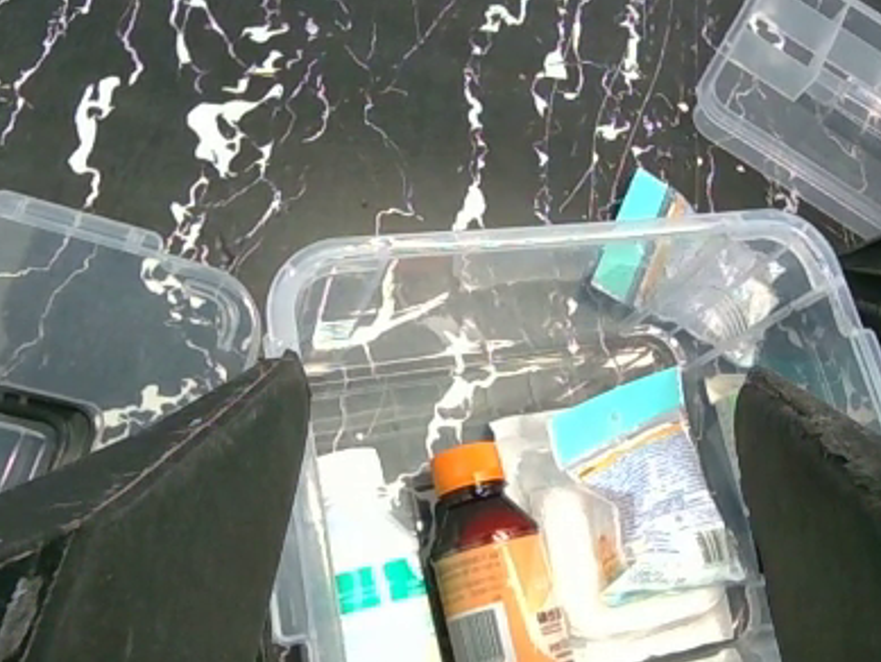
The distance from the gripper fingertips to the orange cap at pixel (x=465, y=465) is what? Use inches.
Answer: 8.3 inches
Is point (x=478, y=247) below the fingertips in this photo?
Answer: no
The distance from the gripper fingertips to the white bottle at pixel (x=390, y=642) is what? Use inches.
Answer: 7.7 inches
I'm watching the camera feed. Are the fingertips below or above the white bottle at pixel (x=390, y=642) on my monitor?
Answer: above
